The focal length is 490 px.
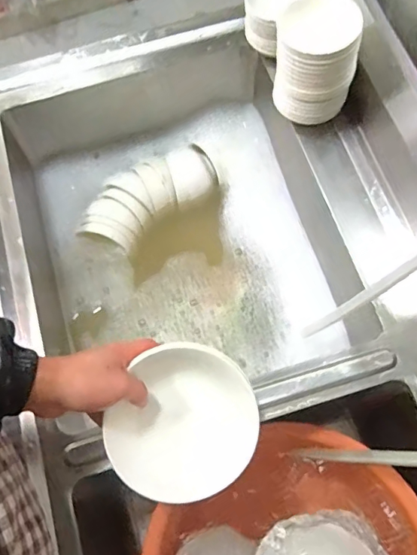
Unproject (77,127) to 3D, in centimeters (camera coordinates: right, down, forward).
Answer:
(-22.4, -25.7, 84.2)

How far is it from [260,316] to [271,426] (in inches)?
7.23

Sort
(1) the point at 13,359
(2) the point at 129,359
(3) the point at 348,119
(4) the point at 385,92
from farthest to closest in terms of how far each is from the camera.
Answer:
(3) the point at 348,119 > (4) the point at 385,92 > (2) the point at 129,359 > (1) the point at 13,359

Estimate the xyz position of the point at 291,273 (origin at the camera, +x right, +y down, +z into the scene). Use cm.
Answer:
(13.7, -0.7, 81.2)

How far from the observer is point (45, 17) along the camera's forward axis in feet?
6.07

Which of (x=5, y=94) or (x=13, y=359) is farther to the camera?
(x=5, y=94)

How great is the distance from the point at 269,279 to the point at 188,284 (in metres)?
0.13

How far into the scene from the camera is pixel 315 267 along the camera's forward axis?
0.82 m

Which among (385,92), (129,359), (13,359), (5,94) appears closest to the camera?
(13,359)

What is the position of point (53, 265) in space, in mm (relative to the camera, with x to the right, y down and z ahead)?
(-268, -20, 840)

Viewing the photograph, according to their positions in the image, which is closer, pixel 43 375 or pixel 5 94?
pixel 43 375

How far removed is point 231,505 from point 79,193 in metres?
0.57

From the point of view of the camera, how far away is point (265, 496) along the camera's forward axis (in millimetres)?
647

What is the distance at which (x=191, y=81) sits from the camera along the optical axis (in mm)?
821

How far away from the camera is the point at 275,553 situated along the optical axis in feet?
2.06

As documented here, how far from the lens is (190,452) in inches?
19.46

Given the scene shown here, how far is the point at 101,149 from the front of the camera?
90.2 centimetres

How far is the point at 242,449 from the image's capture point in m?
0.48

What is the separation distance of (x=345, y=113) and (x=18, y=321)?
527 millimetres

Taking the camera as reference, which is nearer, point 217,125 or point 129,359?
point 129,359

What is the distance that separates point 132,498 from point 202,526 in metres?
0.15

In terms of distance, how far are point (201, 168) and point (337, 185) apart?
280 mm

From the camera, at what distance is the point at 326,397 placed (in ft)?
1.86
